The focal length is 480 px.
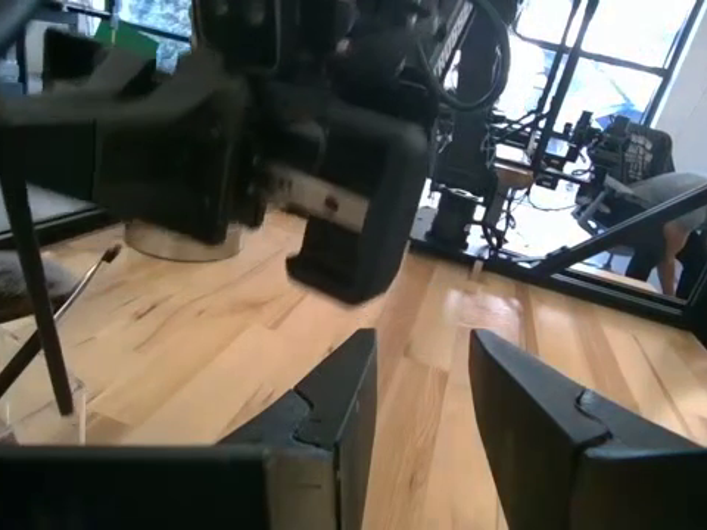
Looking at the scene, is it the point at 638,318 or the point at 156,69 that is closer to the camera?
the point at 156,69

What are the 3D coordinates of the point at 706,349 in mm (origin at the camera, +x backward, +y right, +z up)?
(-569, 445, -107)

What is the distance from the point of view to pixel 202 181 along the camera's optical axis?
165mm

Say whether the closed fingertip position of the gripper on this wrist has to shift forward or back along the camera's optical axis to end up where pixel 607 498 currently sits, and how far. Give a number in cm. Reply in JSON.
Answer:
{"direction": "back", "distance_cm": 5.7}

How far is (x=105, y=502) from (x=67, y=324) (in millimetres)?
384

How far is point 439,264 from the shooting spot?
653 mm

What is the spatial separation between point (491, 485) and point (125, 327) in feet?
0.95

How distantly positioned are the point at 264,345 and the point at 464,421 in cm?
16.9

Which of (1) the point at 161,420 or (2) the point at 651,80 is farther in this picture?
(2) the point at 651,80

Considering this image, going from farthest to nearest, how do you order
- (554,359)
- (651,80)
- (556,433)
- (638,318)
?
(651,80)
(638,318)
(554,359)
(556,433)

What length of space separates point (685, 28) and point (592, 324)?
350.3cm

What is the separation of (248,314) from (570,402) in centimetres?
38.6

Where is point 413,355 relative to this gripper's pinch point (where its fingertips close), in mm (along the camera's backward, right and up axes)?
(-314, 37, -61)

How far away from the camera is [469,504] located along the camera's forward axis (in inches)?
11.12

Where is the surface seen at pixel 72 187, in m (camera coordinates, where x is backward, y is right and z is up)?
(-0.157, -0.089, 0.025)

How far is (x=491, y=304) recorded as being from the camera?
1.844 ft

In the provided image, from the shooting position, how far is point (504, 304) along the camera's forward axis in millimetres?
570

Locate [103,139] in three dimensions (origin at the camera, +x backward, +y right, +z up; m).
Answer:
(-0.156, -0.079, 0.040)

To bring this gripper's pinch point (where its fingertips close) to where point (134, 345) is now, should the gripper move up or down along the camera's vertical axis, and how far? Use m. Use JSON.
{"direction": "down", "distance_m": 0.039}

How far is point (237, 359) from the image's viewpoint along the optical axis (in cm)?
37.0

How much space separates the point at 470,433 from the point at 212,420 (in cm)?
17.9

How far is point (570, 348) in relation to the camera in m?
0.50

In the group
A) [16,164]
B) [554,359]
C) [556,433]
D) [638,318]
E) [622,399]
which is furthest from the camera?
[638,318]

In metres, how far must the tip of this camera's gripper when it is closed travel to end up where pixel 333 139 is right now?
0.08

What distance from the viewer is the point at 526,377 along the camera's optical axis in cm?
7.7

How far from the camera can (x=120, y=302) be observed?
1.342ft

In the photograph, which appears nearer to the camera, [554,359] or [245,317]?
[245,317]
